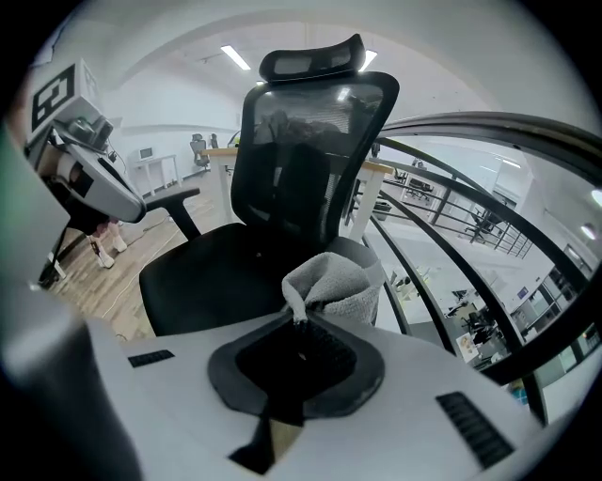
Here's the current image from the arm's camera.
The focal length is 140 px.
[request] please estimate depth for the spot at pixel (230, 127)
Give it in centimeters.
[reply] Close to 385.9 cm.
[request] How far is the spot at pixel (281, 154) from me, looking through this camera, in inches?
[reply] About 15.0 in.
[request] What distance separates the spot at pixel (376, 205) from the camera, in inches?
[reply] About 61.2 in from the camera.
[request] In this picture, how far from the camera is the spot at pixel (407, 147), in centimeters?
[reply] 102.7 cm, roughly.
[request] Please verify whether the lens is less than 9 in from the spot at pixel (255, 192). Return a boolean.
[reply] False
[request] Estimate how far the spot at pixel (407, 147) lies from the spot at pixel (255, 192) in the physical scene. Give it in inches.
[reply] Close to 59.0 in.
